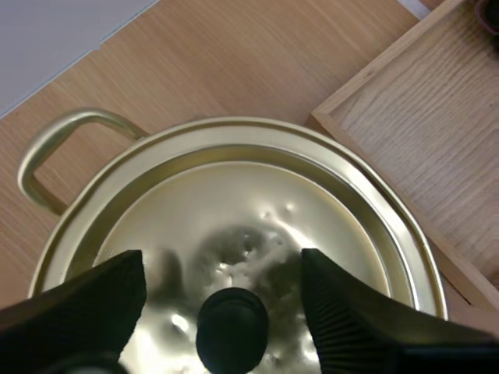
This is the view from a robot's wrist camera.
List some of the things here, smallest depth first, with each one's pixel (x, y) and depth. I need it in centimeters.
- gold metal pot: [210, 206], 13.0 cm
- wooden tray: [422, 113], 20.6 cm

